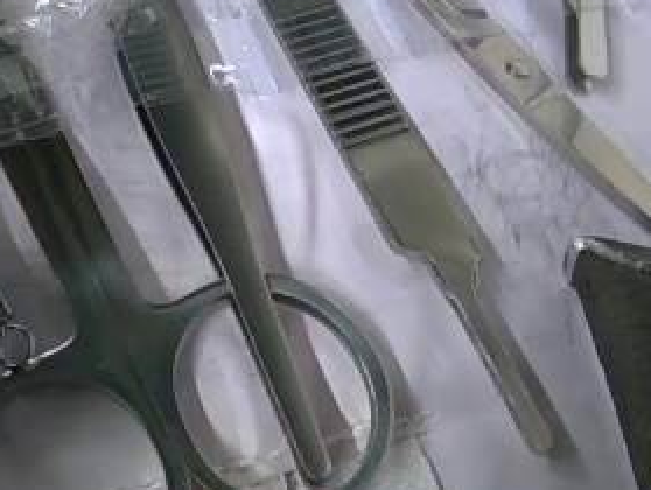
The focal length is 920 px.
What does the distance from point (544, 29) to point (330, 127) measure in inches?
1.34

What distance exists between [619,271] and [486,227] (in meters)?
0.02

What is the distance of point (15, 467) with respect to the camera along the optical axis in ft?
0.30

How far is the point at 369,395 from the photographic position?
0.10m

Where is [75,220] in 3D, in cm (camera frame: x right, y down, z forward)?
(-2.9, -0.3, 10.4)

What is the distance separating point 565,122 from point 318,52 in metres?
0.03

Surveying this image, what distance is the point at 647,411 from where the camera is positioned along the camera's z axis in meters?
0.10

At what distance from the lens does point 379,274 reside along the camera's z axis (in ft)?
0.35

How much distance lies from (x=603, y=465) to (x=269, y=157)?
0.162ft

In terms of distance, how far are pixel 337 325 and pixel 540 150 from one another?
3.6 centimetres

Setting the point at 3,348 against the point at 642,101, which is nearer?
the point at 3,348

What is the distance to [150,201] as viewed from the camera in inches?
4.25

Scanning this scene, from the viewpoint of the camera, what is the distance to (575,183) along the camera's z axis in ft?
0.38

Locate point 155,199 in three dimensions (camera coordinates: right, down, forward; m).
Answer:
(-0.020, -0.005, 0.108)

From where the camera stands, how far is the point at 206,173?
10.9 centimetres

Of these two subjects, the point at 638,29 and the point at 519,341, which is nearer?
the point at 519,341

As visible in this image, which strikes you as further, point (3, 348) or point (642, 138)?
point (642, 138)

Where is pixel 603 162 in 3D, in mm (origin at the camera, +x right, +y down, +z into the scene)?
(33, -10, 117)

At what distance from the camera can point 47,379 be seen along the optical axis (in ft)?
0.32

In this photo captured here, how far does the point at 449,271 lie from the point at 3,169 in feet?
0.17

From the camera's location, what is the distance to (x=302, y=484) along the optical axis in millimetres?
94
